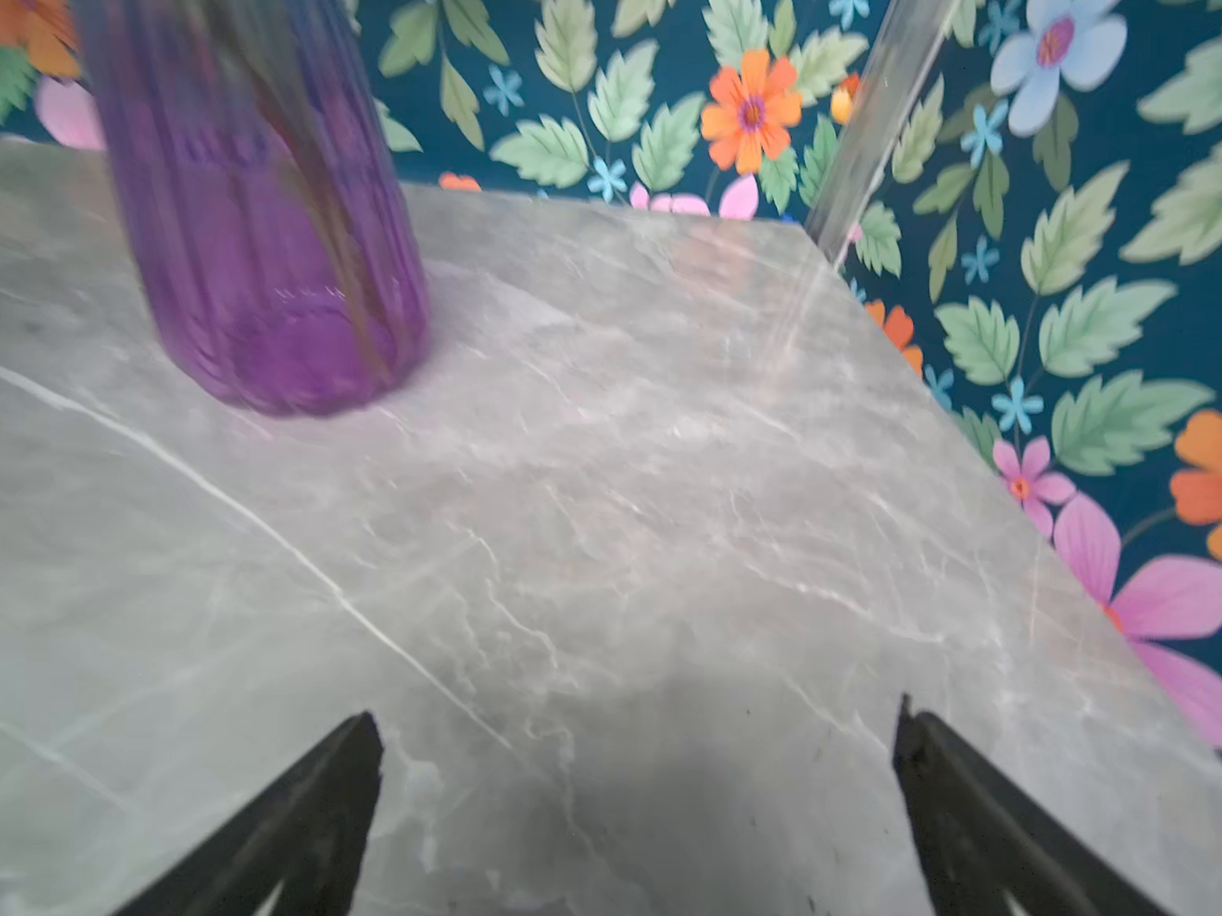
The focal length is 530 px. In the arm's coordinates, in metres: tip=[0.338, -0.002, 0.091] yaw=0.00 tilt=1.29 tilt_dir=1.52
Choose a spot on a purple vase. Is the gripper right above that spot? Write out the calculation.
Purple vase: pixel (260, 201)
Where the gripper would land: (588, 853)
Offset right in the picture ~ -0.130 m
Offset up in the picture ~ 0.149 m
Picture right, in the arm's axes = (cos(yaw), sin(yaw)) = (cos(0.00), sin(0.00)) = (1.000, 0.000)
Picture up, in the arm's axes = (-sin(yaw), cos(yaw)) = (0.000, 1.000)
Move = offset right * picture right + offset up * picture up = -0.130 * (1.000, 0.000) + 0.149 * (0.000, 1.000) = (-0.130, 0.149) m
New position = tip + move = (0.338, -0.002) + (-0.130, 0.149) = (0.208, 0.147) m
Length of the move = sqrt((-0.130)**2 + 0.149**2) = 0.198 m
Lined up (within 0.02 m)? 0.198 >= 0.02, so no
